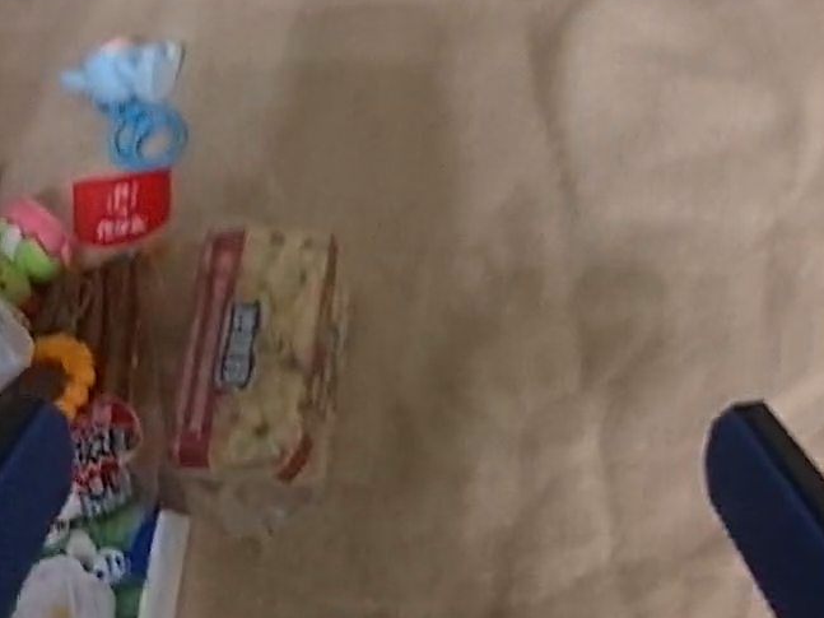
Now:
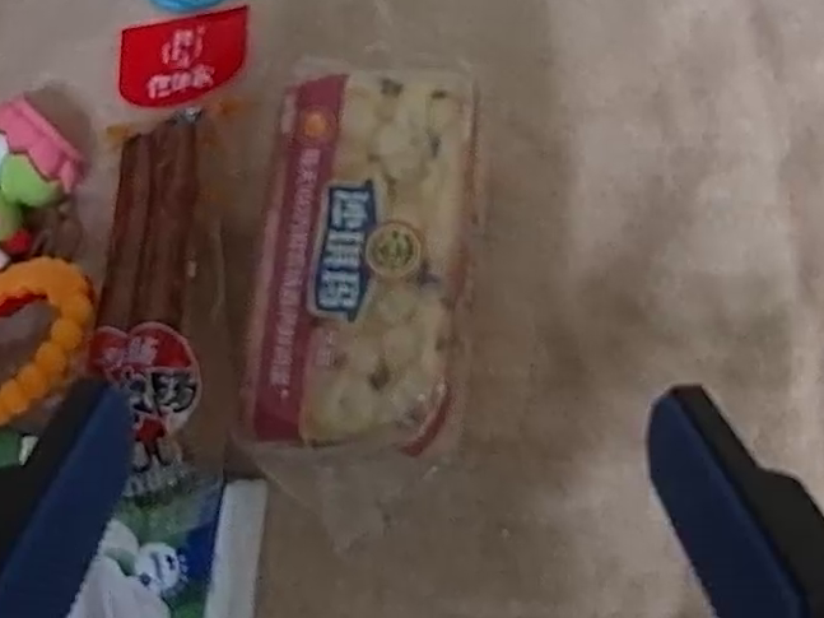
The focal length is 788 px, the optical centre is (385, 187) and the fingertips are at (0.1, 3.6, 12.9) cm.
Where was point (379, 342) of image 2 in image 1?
[261, 405]
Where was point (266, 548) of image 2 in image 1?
[188, 560]
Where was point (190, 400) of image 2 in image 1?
[134, 446]
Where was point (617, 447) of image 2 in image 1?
[440, 489]
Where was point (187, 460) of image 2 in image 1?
[133, 486]
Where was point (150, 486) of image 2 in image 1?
[106, 507]
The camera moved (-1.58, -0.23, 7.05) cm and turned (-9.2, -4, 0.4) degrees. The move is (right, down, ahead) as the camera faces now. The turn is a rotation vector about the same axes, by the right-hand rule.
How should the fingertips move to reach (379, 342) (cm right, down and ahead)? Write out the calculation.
Match in image 1: (261, 405)
Lens distortion: too large to triangulate
Depth by eye ≈ 13.0 cm
Right of the camera = (x - centre x) · depth / focal length = (379 - 385) · 13.0 / 788 = -0.1 cm
Down from the camera = (y - centre y) · depth / focal length = (342 - 187) · 13.0 / 788 = 2.6 cm
Offset = (right, down, depth) - fingertips = (-0.1, 2.6, 13.0) - (0.1, 3.6, 12.9) = (-0.2, -1.0, 0.1) cm
Would closing now pinch that exact spot? yes
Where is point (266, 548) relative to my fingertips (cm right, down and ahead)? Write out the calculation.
Match in image 1: (188, 560)
Lens distortion: too large to triangulate
Depth by eye ≈ 15.7 cm
Right of the camera ≈ -2.6 cm
Down from the camera ≈ 7.8 cm
Offset = (right, down, depth) - fingertips = (-2.6, 7.8, 15.7) - (0.1, 3.6, 12.9) = (-2.7, 4.2, 2.8) cm
Would closing now pinch that exact spot? no
